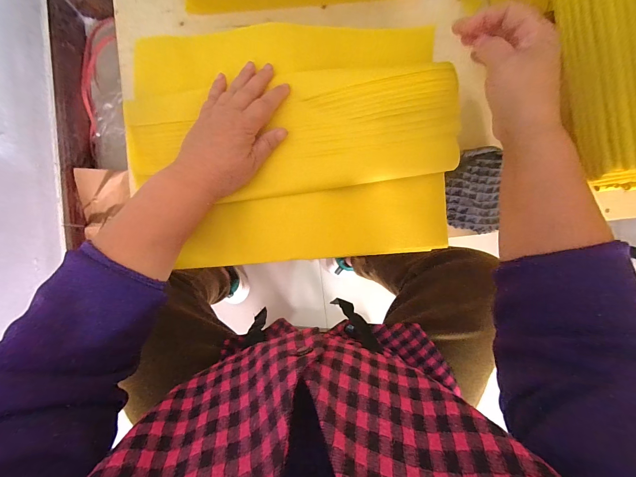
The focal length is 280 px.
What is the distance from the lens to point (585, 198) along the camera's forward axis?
24.2 cm

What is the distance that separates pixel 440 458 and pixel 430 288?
0.315 meters

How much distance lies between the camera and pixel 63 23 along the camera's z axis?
0.743 metres

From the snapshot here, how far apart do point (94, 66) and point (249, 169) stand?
2.938ft

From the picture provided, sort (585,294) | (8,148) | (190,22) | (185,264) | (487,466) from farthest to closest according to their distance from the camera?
(8,148) > (190,22) > (185,264) > (585,294) > (487,466)

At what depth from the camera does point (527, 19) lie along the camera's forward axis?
0.796ft

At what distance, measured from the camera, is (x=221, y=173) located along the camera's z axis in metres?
0.276

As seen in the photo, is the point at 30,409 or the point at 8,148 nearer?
the point at 30,409

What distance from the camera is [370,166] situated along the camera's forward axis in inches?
12.57

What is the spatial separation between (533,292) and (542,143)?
13.7 cm

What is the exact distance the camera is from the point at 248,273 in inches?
31.50

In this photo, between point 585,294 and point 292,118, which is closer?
point 585,294

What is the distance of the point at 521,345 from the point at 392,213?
0.179m

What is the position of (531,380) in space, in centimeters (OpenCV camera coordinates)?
(19.3, 12.8, 25.2)

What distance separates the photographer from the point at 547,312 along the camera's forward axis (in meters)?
0.247

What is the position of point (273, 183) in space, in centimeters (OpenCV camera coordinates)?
(-5.1, -6.3, 31.4)

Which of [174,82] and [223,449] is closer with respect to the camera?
[223,449]

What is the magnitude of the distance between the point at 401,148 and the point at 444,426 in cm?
26.2

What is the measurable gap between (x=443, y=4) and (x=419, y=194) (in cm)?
34.0

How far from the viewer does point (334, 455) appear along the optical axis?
162 millimetres

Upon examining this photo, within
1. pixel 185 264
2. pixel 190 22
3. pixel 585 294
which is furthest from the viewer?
pixel 190 22

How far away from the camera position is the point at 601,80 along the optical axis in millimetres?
258

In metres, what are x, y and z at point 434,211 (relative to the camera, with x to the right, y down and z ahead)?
(0.140, -0.033, 0.336)
